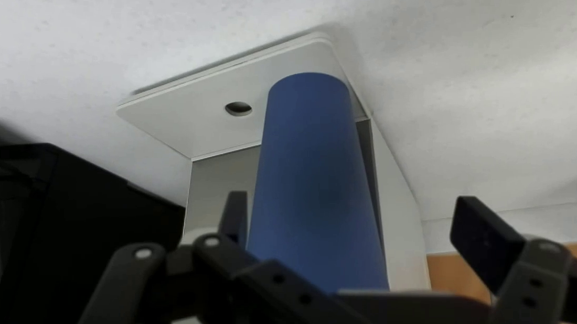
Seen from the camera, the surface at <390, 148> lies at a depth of 398 mm.
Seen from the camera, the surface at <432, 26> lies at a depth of 250 mm.
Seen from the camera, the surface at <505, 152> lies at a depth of 400 mm.
